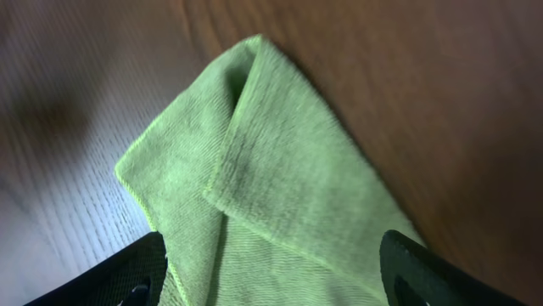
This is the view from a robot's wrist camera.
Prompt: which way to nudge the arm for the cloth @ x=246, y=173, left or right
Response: left

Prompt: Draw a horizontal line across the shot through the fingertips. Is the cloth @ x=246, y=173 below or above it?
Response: above

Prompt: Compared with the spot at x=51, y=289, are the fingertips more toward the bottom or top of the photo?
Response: top

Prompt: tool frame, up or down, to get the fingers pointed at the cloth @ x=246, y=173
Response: down

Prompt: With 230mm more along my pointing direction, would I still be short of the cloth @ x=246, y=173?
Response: nope

